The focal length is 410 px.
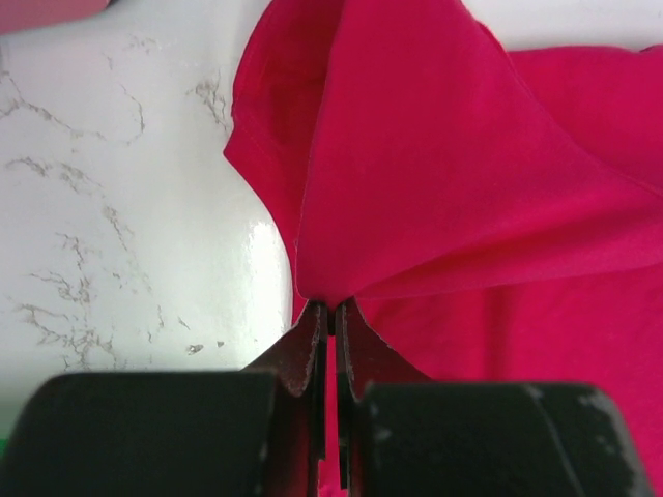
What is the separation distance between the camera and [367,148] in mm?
172

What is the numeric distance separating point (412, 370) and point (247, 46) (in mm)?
186

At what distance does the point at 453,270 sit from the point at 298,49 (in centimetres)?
13.6

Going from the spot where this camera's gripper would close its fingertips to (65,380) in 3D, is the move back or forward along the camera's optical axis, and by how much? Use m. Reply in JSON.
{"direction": "back", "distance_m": 0.115}

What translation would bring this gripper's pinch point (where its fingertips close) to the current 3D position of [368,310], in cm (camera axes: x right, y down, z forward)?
(2.0, 1.7, 8.9)

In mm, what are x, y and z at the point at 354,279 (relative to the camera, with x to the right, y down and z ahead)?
(7, 12, 172)

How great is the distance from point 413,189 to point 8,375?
0.25 m

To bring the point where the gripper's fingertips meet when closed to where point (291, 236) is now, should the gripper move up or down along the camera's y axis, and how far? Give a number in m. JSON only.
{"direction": "up", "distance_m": 0.026}

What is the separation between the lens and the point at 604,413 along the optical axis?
32 mm

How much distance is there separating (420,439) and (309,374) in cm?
4.6

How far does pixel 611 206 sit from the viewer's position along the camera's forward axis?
20.1cm

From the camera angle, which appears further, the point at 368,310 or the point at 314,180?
the point at 368,310

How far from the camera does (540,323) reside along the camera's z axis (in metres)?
0.24

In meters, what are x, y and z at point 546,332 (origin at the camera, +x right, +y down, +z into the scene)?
(0.128, 0.051, 0.247)

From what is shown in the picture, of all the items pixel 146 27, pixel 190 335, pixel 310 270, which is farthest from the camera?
pixel 190 335

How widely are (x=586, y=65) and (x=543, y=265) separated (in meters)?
0.11

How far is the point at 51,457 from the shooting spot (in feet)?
0.10

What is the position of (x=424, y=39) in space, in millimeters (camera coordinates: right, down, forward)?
(37, -91, 174)

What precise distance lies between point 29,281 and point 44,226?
0.108ft

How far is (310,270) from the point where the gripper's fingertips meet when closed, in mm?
19

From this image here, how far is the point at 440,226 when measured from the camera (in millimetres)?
183

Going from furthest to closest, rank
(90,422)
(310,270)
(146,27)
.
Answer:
(146,27), (310,270), (90,422)

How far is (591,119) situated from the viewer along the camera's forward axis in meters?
0.22

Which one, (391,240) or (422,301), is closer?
(391,240)

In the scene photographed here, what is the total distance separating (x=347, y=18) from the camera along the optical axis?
17.3 cm

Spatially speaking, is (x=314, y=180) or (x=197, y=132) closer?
(x=314, y=180)

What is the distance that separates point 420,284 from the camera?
19.8 centimetres
